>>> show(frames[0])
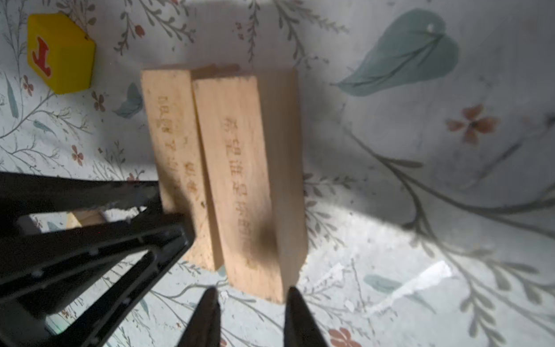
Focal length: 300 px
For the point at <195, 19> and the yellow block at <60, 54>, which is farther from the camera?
the yellow block at <60, 54>
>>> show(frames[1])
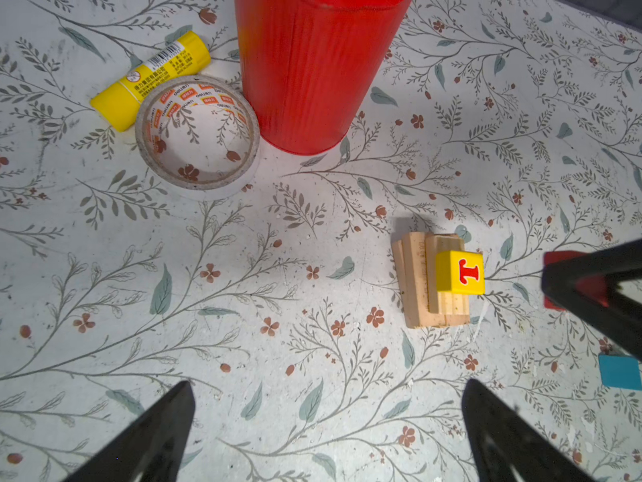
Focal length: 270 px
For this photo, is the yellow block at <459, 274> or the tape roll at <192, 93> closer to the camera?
the yellow block
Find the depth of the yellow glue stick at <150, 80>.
approx. 21.4 cm
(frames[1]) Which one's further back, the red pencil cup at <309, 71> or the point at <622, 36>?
the point at <622, 36>
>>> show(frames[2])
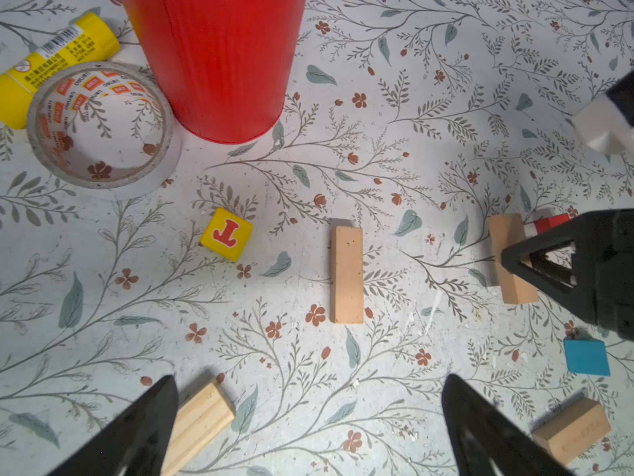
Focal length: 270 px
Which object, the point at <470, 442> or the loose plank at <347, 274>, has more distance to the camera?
the loose plank at <347, 274>
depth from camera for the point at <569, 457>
approx. 24.6 cm
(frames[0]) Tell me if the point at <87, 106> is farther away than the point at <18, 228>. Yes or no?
yes
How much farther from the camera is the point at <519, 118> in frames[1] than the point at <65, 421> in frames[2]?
16.0 cm
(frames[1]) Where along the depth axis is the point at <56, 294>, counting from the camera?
approx. 19.6 cm
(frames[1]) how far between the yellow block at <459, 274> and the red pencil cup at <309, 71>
approx. 16.6 cm
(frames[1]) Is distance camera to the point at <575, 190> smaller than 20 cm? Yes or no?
no
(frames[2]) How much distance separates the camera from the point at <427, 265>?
approx. 26.0 cm
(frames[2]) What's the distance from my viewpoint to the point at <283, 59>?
approx. 17.9 cm
